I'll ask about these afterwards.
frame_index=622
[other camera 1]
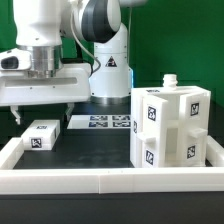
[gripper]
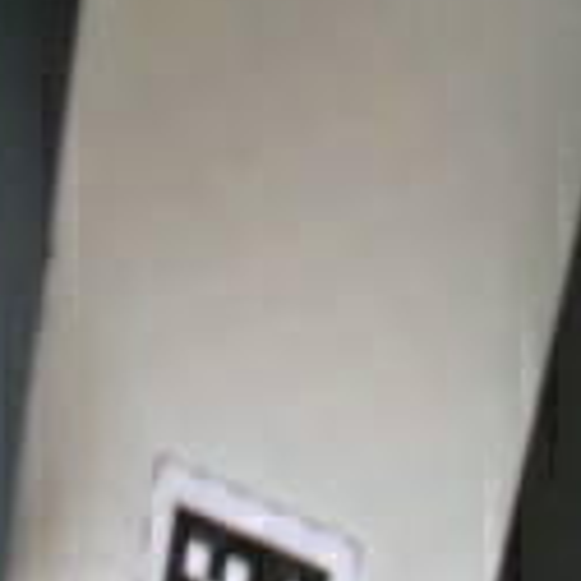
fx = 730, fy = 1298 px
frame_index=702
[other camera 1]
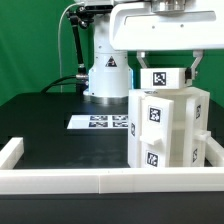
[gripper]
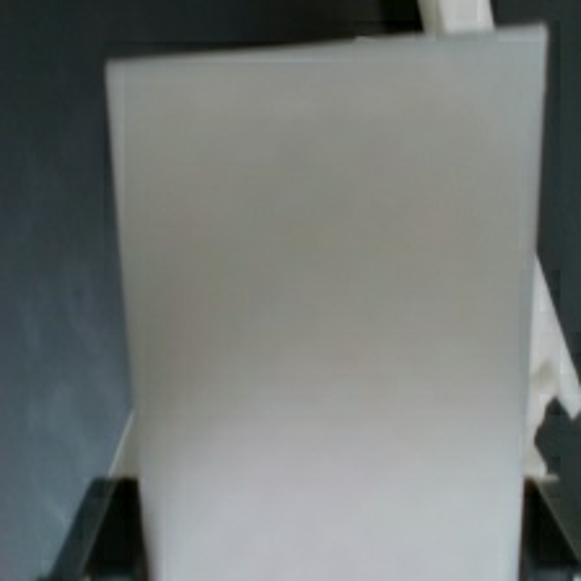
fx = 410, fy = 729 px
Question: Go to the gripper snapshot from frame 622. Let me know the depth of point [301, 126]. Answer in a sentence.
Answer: As far as I can tell, point [301, 126] is 3.3 inches from the camera.

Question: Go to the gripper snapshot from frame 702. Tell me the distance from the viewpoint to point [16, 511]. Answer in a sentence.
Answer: Point [16, 511] is at a depth of 10.2 inches.

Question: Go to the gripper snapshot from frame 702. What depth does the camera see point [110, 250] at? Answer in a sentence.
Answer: Point [110, 250] is at a depth of 9.0 inches.

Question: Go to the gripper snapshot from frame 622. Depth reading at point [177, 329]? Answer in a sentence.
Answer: The image puts point [177, 329] at a depth of 3.4 inches.

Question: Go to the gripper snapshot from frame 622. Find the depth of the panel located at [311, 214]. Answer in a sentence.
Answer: The image puts the panel located at [311, 214] at a depth of 3.4 inches.

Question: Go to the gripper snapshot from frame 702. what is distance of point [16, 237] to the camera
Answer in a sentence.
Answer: The image puts point [16, 237] at a depth of 8.9 inches.

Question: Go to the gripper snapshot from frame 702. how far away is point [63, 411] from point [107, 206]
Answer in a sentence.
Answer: distance from point [107, 206] to point [63, 411] is roughly 3.1 inches

